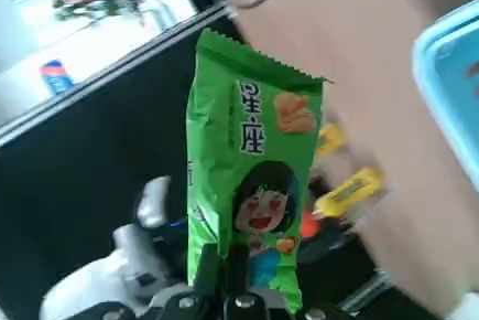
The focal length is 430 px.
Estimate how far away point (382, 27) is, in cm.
72.5
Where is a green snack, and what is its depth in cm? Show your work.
Position in the image: (253, 112)
Opposite edges: (189, 164), (307, 176)
Span in pixels = sqrt((307 - 189)**2 + (176 - 164)**2) = 119 px
Real span ~ 4.2 cm
Depth = focal length * real span / span in pixels = 430 * 4.2 / 119 = 15.2 cm
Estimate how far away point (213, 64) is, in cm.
14.8
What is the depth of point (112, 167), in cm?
141.8
